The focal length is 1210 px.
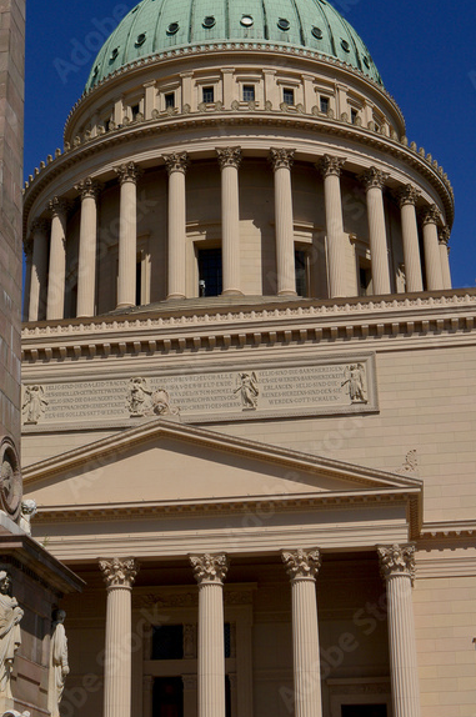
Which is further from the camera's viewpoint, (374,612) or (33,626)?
(374,612)

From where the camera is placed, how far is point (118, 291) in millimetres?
54940

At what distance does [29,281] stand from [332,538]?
3017 cm

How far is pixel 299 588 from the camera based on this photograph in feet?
115

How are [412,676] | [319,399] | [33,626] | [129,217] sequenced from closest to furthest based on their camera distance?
[33,626], [412,676], [319,399], [129,217]

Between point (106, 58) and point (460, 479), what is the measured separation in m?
35.8

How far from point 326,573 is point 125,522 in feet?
22.4

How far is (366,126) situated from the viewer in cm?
5805

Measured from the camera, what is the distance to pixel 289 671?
3827 cm

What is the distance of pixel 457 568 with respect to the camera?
124ft

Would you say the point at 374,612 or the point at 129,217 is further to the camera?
the point at 129,217

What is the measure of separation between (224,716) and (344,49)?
130ft

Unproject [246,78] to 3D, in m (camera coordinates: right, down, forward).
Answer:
(0.45, -13.92, 59.21)

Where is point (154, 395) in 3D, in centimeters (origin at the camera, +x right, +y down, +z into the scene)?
(-284, 124, 4110)

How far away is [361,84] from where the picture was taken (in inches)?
2439

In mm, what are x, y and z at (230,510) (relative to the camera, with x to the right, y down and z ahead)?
(-230, 4448, 35989)

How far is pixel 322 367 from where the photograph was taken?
4104 centimetres

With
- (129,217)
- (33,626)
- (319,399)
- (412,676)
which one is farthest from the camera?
(129,217)

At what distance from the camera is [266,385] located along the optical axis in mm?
41100

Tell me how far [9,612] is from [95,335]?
94.0 feet

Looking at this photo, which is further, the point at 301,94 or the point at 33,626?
the point at 301,94

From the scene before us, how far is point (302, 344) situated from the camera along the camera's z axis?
41.6 m

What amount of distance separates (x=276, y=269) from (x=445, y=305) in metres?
14.8
